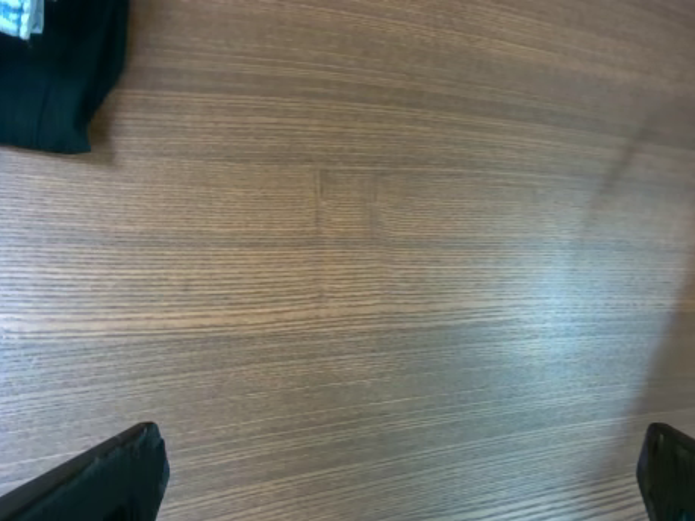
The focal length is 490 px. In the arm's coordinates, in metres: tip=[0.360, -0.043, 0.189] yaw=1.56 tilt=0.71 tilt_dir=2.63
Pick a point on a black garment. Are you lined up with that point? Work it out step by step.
Black garment: pixel (14, 91)
Spot straight below the gripper: (268, 382)
Offset right in the image ~ -0.127 m
Offset up in the image ~ 0.138 m
Image right, in the arm's axes = (cos(yaw), sin(yaw)) = (cos(1.56), sin(1.56)) = (0.011, 1.000)
Image up, in the arm's axes = (-sin(yaw), cos(yaw)) = (-1.000, 0.011)
Move = offset right * image right + offset up * image up = -0.127 * (0.011, 1.000) + 0.138 * (-1.000, 0.011) = (-0.139, -0.125) m
Goal = tip + move = (0.360, -0.043) + (-0.139, -0.125) = (0.221, -0.168) m
Length of the move = sqrt((-0.139)**2 + (-0.125)**2) = 0.187 m
Lined up (within 0.02 m)? 0.187 >= 0.02, so no
